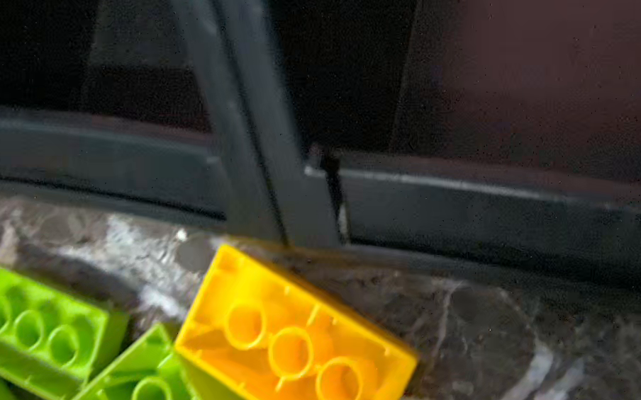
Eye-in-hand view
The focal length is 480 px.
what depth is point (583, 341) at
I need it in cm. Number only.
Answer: 11.5
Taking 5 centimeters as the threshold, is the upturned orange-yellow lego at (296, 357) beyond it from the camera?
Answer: yes
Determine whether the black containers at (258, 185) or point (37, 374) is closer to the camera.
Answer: black containers at (258, 185)
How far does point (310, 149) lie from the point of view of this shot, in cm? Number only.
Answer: 10.4
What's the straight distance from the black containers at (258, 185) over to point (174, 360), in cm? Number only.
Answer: 6.4
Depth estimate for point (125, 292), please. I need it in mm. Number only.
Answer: 180
